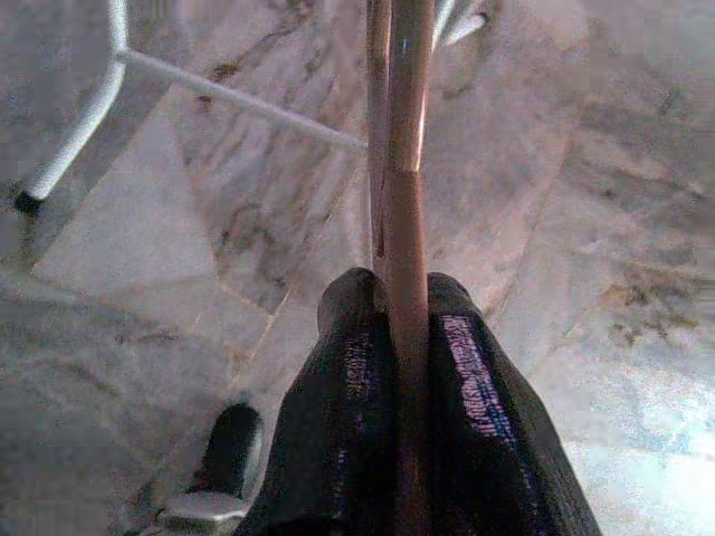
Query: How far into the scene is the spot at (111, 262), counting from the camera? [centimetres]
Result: 62 cm
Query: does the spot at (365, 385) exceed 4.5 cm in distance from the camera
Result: yep
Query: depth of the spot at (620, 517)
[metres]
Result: 0.69 m
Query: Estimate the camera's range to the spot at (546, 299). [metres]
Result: 0.74 m
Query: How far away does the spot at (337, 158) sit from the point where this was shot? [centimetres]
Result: 72 cm
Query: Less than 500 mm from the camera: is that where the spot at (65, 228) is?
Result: nope
